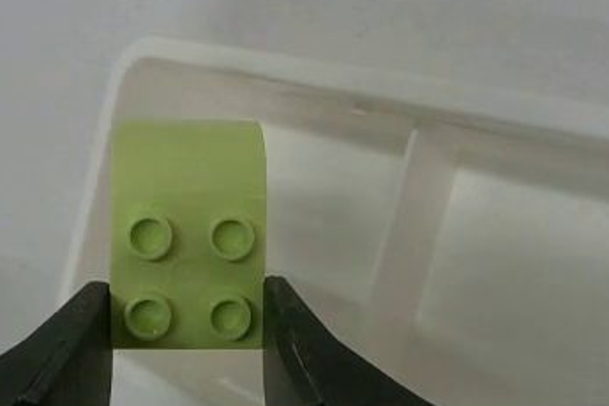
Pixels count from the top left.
[request] Distance, the white tray at column 440, row 113 to the four-stud lime-green brick at column 189, row 239?
[reply] About 63 mm.
[request] Need the four-stud lime-green brick's length.
[reply] Best guess, 46 mm.
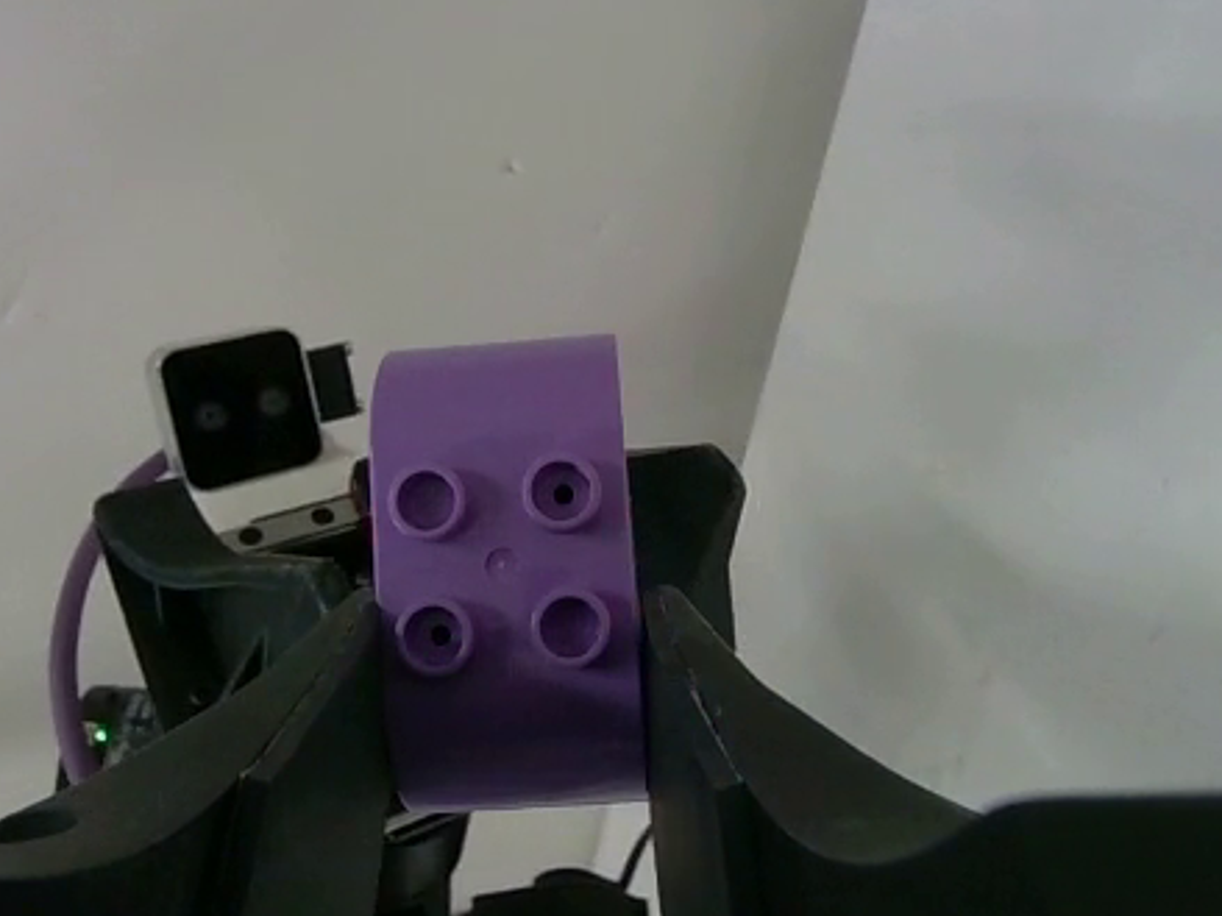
[request] Need the purple brick's length.
[reply] Best guess, 56 mm.
